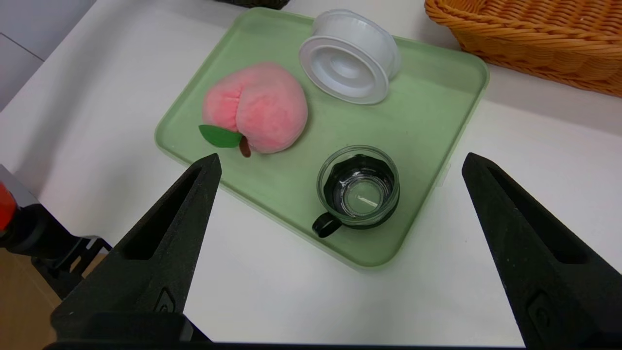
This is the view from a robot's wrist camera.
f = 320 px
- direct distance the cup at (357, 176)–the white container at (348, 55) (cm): 12.3
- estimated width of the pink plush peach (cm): 11.2
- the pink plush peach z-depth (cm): 32.0
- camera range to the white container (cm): 31.3
